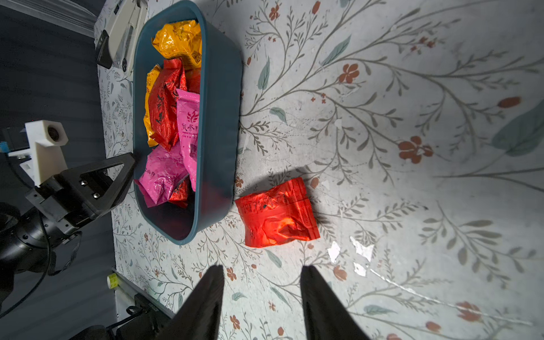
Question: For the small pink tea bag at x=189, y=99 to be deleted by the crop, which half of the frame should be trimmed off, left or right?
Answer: left

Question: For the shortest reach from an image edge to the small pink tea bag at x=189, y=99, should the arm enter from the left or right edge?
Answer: left

